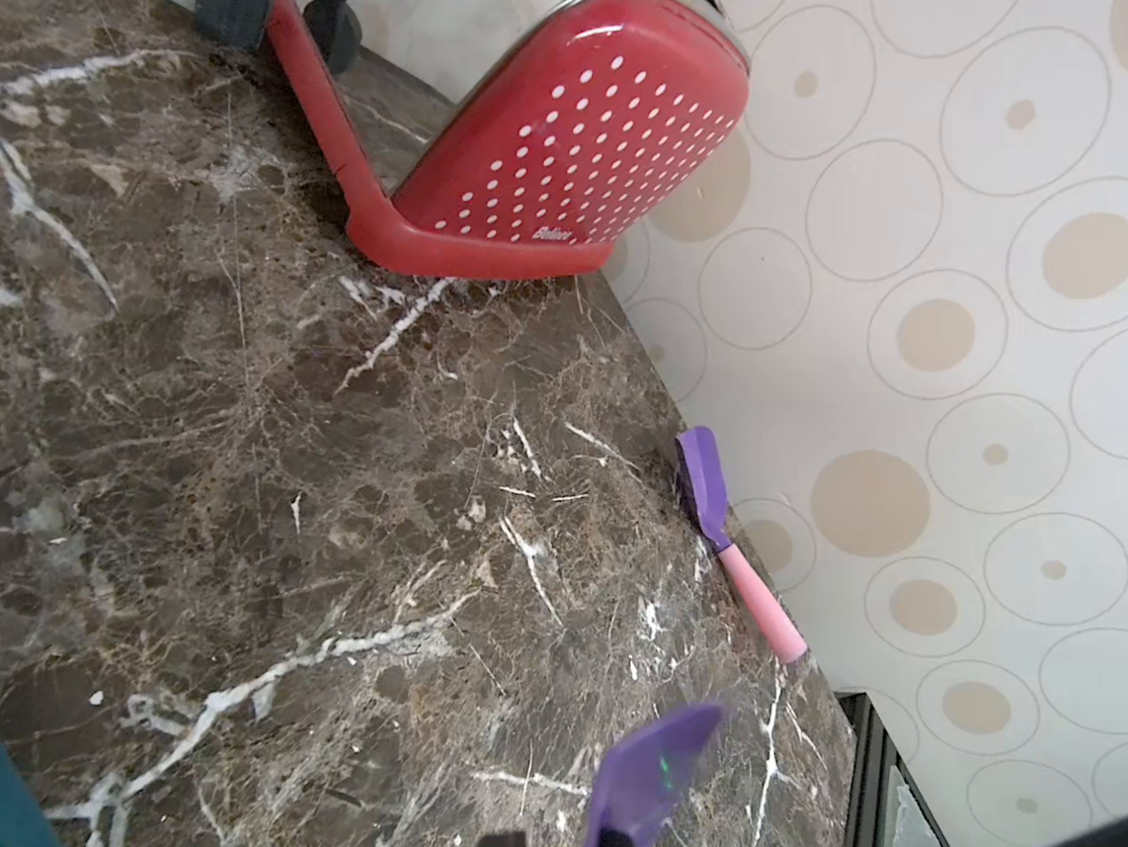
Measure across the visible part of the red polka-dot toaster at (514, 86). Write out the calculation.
Actual span ≈ 27.3 cm
Edges: (293, 86), (747, 86)
Apparent span = 747 - 293 = 454 px
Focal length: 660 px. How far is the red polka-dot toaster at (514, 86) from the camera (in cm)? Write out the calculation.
Depth = focal length * actual span / apparent span = 660 * 27.3 / 454 = 39.7 cm
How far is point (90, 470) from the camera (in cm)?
24.2
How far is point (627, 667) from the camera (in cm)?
42.9
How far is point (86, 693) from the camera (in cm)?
21.6
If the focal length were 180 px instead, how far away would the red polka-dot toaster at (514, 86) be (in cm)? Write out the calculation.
Depth = focal length * actual span / apparent span = 180 * 27.3 / 454 = 10.8 cm
